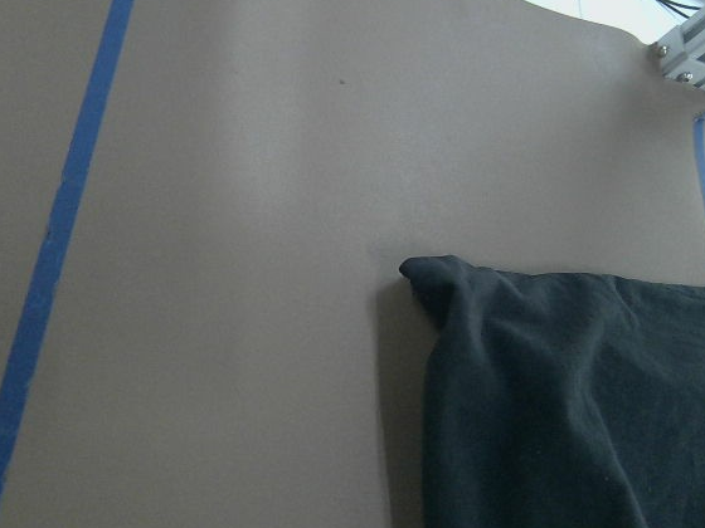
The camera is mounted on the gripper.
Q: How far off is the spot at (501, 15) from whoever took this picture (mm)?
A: Looks like 399 millimetres.
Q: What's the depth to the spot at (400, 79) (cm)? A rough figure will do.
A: Estimated at 35 centimetres.
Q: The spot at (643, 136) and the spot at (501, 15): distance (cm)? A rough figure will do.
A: About 13 centimetres.
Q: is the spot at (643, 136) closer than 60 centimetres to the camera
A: yep
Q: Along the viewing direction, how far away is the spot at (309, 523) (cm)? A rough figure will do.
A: 25 centimetres.
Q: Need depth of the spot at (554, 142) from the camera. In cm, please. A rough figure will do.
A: Maybe 38 centimetres.
